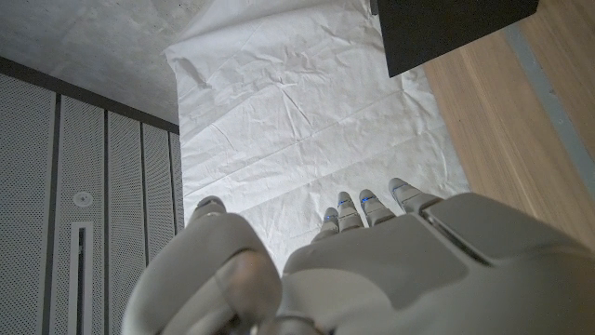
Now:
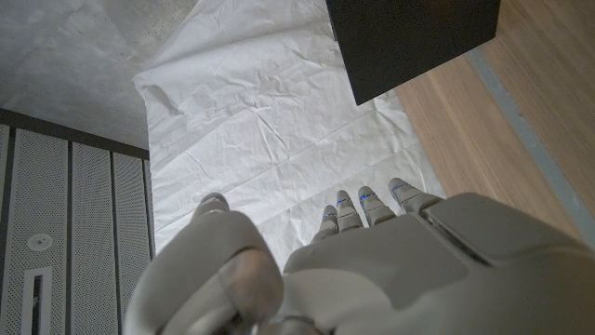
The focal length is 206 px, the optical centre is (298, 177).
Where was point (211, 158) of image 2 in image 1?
[237, 131]
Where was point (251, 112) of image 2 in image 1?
[277, 87]
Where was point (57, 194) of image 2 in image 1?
[95, 157]
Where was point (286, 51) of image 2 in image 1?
[315, 27]
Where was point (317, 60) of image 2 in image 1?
[346, 37]
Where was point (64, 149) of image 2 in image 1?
[101, 117]
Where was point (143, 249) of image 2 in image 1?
[169, 212]
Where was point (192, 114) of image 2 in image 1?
[220, 88]
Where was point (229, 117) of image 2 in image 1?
[255, 92]
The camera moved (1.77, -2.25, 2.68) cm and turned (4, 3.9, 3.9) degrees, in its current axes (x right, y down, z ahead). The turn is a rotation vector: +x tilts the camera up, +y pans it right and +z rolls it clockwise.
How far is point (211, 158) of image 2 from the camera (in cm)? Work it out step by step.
Match in image 1: (237, 131)
Lens distortion: small
Without the rotation = (237, 131) rotated by (-4, -3.9, -3.9) degrees = (220, 150)
Shift in x = 220 - 211 = 9 px, too small to triangulate
Depth: about 65.9 cm
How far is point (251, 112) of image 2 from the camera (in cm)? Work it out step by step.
Match in image 1: (277, 87)
Lens distortion: small, but non-square pixels can throw off triangulation
Depth: about 62.6 cm
